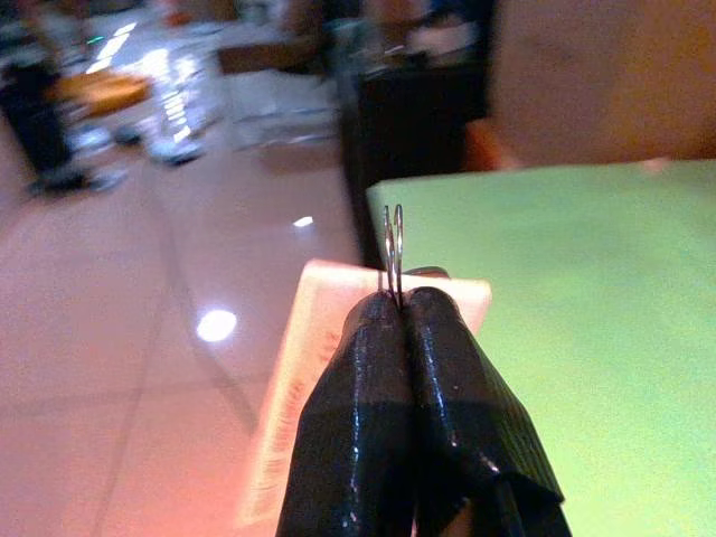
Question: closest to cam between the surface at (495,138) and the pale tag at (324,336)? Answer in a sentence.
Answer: The pale tag at (324,336) is in front.

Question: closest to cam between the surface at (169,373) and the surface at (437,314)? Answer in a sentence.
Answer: The surface at (437,314) is in front.

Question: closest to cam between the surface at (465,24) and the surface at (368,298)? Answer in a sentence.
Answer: The surface at (368,298) is in front.

